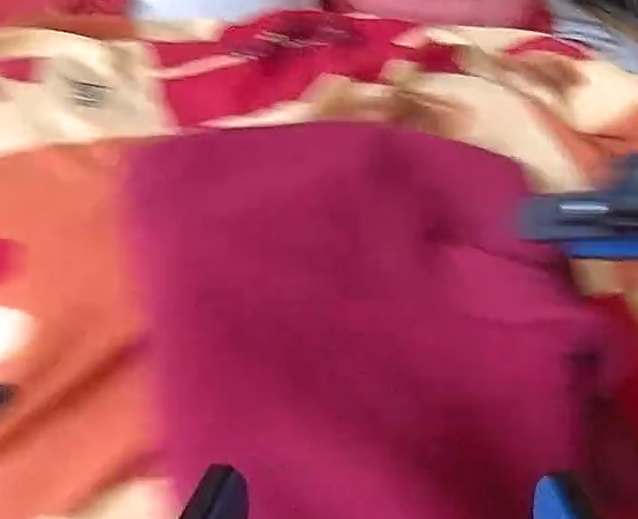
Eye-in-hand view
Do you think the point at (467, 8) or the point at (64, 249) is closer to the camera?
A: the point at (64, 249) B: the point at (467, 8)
A
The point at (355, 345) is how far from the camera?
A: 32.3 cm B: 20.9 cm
B
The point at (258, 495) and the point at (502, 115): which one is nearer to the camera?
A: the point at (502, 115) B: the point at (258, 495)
B
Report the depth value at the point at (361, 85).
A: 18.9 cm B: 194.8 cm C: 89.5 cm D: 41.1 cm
D
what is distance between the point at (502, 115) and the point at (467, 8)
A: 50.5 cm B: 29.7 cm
A
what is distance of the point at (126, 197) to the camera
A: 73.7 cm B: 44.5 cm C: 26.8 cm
C
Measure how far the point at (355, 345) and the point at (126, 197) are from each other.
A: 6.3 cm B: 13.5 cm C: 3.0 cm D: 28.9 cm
B
